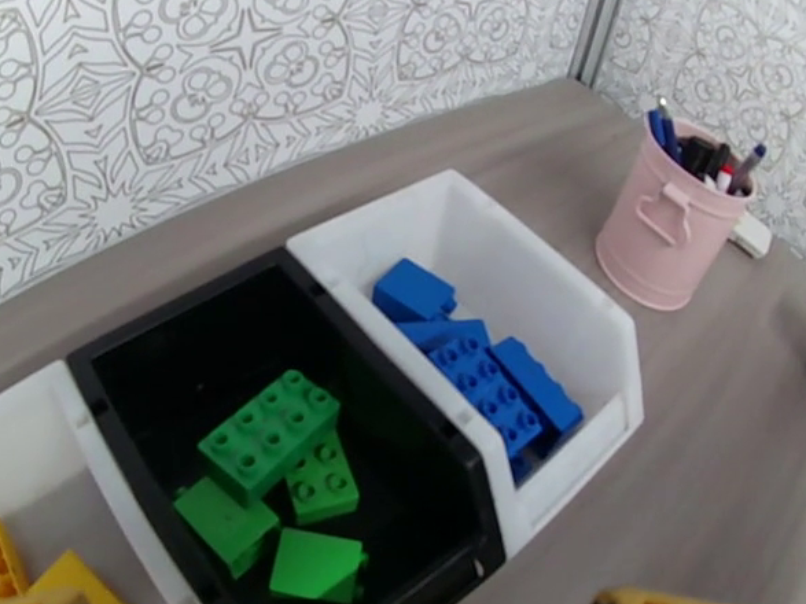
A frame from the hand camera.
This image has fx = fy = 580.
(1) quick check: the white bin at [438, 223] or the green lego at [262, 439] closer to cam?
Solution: The green lego
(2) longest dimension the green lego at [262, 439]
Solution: ~6.4 centimetres
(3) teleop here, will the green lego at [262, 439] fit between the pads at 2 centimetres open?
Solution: No
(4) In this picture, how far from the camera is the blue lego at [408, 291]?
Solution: ~32.7 centimetres
